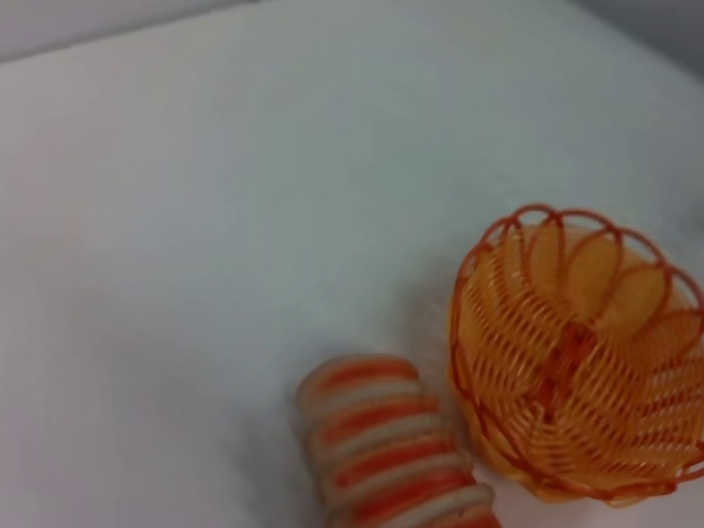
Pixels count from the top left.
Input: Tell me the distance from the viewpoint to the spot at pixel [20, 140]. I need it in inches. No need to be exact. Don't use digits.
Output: thirteen inches
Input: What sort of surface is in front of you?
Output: It is a plain, smooth, whitish surface that looks like a tabletop.
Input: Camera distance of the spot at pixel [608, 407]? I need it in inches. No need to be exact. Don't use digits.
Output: thirteen inches
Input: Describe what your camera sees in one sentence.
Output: An orange woven basket with a looped rim sits on a pale surface beside a ridged, orange-and-cream striped object that looks like a piece of bread.
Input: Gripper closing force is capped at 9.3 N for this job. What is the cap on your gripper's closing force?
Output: 9.3 N
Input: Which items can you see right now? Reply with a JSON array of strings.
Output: ["orange woven basket", "orange-and-cream striped bread-like object"]
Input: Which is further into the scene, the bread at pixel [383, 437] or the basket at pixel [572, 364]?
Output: the basket
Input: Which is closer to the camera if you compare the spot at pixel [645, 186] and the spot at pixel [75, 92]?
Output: the spot at pixel [75, 92]
